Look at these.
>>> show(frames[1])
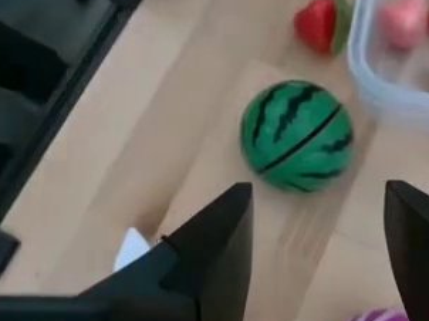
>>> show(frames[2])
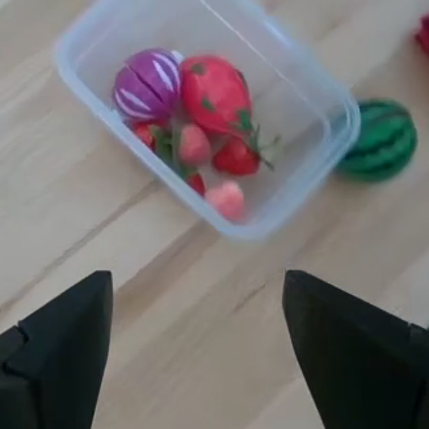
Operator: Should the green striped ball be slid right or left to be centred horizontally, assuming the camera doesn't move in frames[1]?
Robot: Left
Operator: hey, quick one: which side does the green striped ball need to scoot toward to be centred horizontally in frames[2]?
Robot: Left
